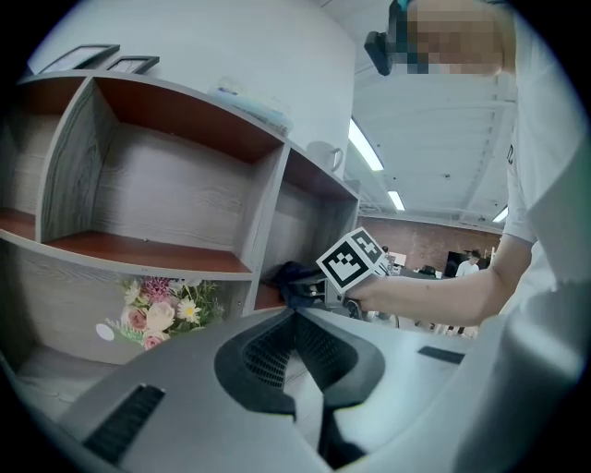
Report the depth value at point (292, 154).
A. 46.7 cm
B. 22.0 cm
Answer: B.
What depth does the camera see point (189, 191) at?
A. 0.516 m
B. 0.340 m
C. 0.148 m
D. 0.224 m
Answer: D.
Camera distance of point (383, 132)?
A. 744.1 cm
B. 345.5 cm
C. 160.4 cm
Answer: C.
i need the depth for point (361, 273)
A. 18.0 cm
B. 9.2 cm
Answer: A.
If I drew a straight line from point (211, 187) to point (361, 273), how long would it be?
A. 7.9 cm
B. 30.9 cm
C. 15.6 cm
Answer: B.
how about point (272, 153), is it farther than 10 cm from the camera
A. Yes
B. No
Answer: A.
